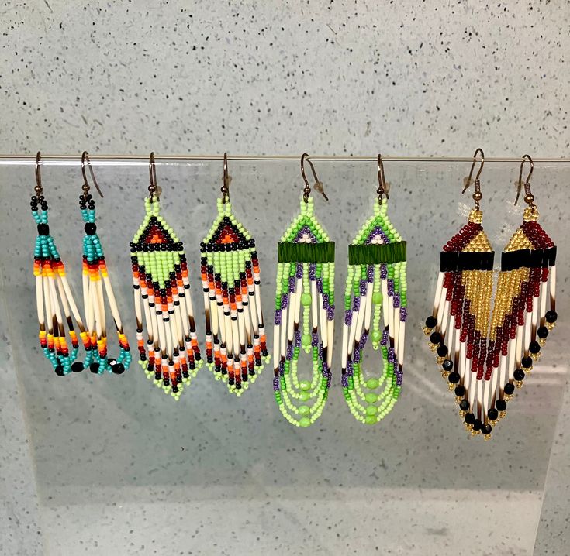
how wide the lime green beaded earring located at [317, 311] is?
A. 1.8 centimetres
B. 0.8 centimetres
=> A
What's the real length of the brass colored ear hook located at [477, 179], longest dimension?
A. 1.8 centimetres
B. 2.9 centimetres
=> A
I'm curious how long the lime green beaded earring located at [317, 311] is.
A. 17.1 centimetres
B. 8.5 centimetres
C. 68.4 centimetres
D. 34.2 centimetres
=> B
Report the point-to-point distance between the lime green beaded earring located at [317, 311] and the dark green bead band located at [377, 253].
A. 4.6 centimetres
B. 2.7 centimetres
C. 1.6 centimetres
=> B
